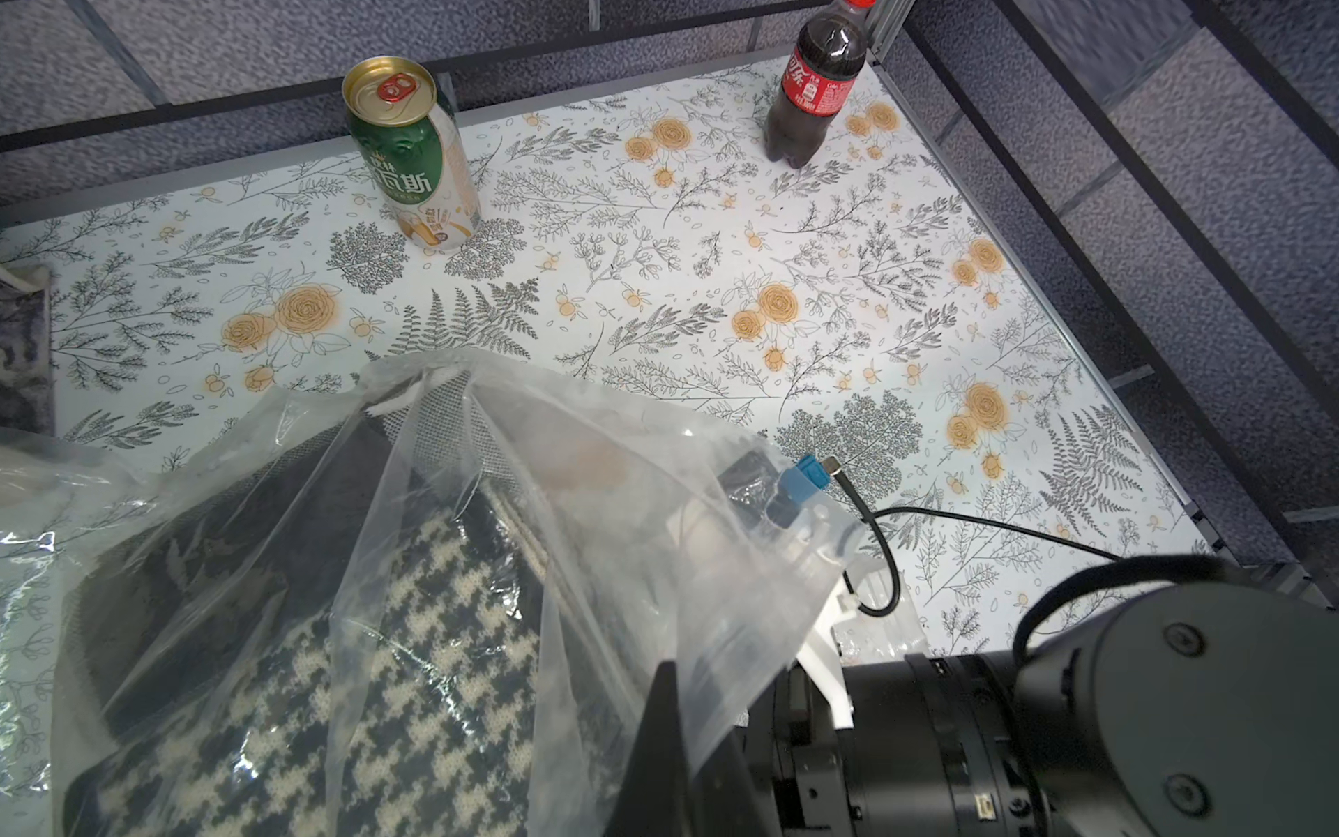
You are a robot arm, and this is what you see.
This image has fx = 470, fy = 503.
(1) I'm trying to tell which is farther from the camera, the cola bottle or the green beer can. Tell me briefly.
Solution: That's the cola bottle.
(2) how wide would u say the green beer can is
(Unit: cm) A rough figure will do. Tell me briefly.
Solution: Probably around 6cm.
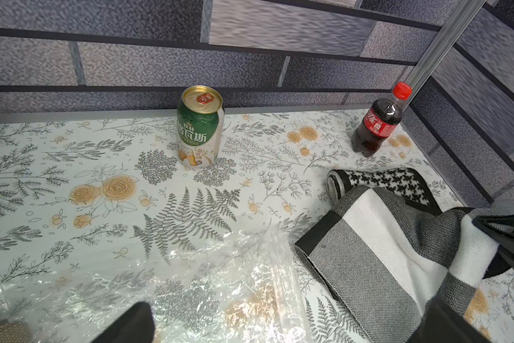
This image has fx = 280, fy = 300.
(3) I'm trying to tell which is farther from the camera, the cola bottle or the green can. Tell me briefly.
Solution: That's the cola bottle.
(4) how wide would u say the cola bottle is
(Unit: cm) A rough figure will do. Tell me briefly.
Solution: Probably around 6cm.
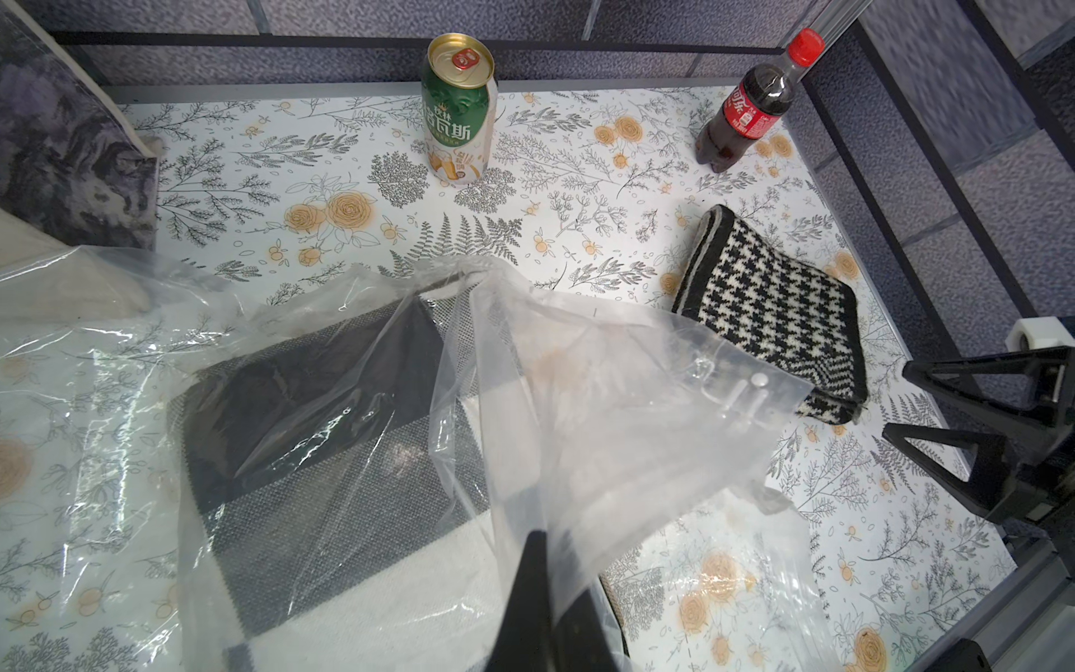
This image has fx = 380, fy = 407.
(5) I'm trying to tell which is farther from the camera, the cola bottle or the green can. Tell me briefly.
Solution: That's the cola bottle.
